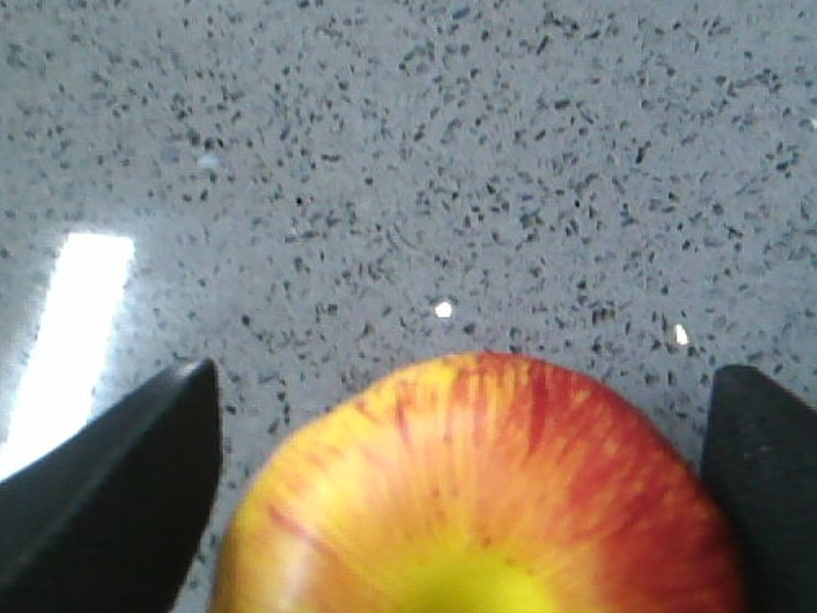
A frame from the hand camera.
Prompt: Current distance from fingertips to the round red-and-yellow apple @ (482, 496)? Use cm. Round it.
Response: 3 cm.

